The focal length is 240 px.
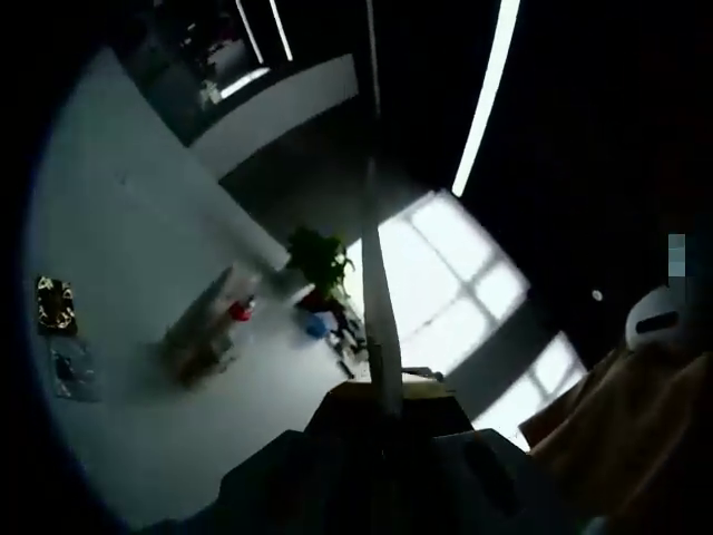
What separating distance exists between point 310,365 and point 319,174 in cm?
270.1

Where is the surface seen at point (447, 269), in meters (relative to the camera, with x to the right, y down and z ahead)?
(0.763, -0.058, 2.598)

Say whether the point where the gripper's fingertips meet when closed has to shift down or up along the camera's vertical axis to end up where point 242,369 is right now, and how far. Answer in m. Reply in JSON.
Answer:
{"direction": "down", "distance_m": 0.131}

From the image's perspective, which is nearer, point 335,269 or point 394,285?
point 335,269

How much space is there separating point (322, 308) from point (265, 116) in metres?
2.34

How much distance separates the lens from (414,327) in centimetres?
241.2

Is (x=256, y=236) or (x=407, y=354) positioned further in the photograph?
(x=407, y=354)

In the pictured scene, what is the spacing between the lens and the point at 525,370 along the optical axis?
7.139 ft

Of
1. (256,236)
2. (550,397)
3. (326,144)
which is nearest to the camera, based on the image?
(256,236)

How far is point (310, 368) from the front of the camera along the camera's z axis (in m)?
0.69

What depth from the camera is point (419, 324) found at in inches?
95.20

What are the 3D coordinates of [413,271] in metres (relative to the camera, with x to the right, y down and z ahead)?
(0.378, -0.033, 2.596)

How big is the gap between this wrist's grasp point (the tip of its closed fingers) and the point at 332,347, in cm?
108.9

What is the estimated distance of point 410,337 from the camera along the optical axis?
2.38 m

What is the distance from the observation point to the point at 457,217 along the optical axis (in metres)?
2.77

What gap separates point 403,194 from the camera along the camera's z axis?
9.366 ft

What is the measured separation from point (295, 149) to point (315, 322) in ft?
9.40

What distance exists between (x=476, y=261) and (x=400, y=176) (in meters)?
1.45

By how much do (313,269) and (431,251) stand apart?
188.1 cm

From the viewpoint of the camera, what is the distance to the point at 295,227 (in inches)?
104.44

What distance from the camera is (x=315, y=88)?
6.707ft

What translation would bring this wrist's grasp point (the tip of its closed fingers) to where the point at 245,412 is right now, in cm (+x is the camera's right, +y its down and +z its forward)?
(-21.5, 17.5, 16.5)

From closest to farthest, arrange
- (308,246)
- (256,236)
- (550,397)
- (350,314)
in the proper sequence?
1. (308,246)
2. (256,236)
3. (350,314)
4. (550,397)

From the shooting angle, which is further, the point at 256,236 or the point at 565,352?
the point at 565,352

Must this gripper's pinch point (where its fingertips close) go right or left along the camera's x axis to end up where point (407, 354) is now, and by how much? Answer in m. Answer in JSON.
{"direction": "right", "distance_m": 0.284}

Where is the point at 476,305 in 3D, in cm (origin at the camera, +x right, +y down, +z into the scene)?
(107.0, 35.0, 245.6)

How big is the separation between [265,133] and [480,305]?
10.485 feet
